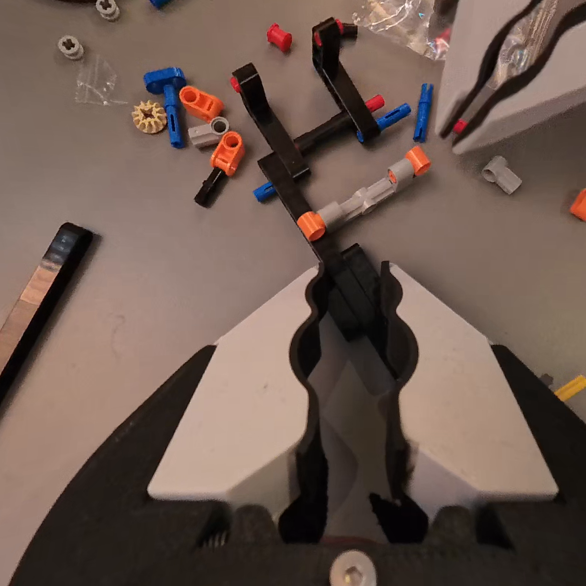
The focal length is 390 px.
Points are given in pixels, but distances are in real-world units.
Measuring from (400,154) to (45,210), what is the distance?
0.140 m

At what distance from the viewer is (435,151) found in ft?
0.523

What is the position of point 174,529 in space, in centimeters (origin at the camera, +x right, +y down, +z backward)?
(-1.7, 3.6, -6.0)

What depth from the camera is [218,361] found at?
0.093m

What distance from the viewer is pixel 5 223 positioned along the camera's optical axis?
0.165m

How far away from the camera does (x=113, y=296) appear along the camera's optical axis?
6.26 inches

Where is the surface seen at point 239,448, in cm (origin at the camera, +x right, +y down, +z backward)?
(-0.9, 2.8, -7.1)

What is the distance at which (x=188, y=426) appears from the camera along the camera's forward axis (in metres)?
0.077

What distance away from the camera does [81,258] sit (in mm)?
161

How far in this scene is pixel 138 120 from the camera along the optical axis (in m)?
0.165

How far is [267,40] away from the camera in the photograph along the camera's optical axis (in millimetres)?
169

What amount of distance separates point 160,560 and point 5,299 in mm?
139

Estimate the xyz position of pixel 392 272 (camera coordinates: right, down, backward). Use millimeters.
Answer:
(33, -7, -121)

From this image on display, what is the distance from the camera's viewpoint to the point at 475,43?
0.355ft

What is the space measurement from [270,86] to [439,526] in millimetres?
169
